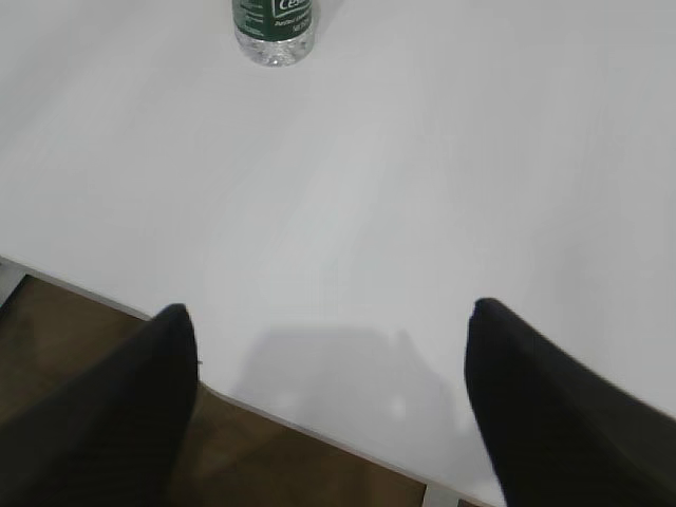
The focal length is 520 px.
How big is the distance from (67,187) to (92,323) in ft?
0.303

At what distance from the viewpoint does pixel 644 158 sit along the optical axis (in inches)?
13.85

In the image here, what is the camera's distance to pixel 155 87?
366mm

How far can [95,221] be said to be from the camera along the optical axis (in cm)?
31.4

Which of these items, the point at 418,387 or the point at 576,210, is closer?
the point at 418,387

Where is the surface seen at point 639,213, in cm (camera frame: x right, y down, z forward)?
(18.9, -1.3, 33.0)

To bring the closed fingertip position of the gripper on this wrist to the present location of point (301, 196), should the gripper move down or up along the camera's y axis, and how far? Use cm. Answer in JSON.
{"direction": "up", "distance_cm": 4.9}

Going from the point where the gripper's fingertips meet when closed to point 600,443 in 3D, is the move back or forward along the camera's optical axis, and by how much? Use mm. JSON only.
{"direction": "back", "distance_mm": 54}

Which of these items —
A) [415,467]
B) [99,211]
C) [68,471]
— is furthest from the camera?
[99,211]

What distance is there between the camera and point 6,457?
2.56 inches

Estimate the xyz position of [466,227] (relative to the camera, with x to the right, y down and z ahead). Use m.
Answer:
(0.078, -0.004, 0.320)

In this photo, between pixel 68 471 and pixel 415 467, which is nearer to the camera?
pixel 68 471

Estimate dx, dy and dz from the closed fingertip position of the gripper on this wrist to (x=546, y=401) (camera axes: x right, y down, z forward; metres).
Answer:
(0.034, 0.001, -0.039)

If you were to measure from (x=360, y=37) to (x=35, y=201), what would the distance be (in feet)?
0.830

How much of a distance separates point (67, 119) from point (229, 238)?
147mm

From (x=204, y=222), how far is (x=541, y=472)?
0.260 meters

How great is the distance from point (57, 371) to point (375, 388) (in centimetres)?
16.8

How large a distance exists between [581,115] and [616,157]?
0.130 ft

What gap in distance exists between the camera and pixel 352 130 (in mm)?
354

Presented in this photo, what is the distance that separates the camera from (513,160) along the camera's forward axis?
34.7 cm

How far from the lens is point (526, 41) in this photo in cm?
40.2

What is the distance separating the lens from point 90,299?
0.295 m

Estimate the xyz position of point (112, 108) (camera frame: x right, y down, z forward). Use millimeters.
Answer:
(-155, -86, 356)

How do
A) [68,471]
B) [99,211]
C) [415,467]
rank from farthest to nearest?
[99,211] → [415,467] → [68,471]

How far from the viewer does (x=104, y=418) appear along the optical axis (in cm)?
7.6

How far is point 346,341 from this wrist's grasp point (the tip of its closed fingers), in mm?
165
